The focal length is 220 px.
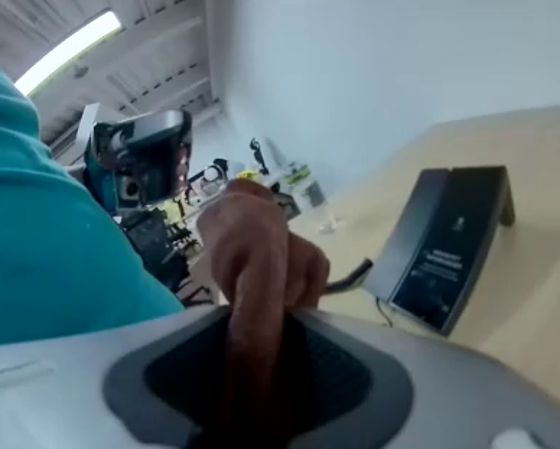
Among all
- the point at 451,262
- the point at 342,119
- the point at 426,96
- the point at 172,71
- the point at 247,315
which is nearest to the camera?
the point at 247,315

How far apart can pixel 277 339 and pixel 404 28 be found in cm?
104.4

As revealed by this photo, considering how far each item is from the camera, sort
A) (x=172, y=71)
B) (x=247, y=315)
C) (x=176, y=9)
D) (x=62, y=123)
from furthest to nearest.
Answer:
(x=172, y=71)
(x=62, y=123)
(x=176, y=9)
(x=247, y=315)

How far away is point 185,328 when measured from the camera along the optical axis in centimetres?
7.7

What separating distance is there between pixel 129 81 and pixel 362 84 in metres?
3.55

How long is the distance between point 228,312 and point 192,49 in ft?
13.61

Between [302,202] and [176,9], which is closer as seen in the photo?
[302,202]

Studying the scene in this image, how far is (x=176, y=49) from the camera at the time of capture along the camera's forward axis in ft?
8.20

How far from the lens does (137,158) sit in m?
0.22

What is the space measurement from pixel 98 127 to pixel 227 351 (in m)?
0.27

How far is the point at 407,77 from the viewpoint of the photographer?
2.441ft

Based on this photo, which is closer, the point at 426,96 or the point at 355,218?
the point at 355,218

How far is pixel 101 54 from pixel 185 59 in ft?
6.08

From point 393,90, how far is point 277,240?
43.84 inches

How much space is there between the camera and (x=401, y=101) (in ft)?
2.83

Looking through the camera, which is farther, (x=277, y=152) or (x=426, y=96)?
(x=277, y=152)

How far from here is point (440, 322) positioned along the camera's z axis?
6.99 inches

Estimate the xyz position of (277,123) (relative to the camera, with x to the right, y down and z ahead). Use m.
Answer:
(-0.011, -1.146, 2.315)

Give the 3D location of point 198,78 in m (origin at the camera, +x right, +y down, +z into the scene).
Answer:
(-1.498, -2.741, 3.389)

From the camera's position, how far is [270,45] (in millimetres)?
1402

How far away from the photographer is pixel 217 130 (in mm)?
4233

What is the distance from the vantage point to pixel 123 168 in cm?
22.0

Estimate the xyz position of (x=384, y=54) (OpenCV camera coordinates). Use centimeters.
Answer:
(47.9, -73.1, 75.3)
